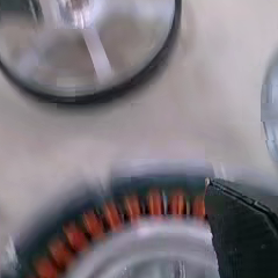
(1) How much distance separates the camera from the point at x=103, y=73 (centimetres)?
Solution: 18.0 cm
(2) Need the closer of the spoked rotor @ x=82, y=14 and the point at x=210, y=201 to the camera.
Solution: the point at x=210, y=201
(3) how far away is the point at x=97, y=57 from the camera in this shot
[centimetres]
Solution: 18.2 cm
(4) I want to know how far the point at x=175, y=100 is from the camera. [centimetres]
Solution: 18.0 cm
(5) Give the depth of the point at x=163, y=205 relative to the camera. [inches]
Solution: 5.3 in
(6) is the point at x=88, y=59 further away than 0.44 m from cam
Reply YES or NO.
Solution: NO
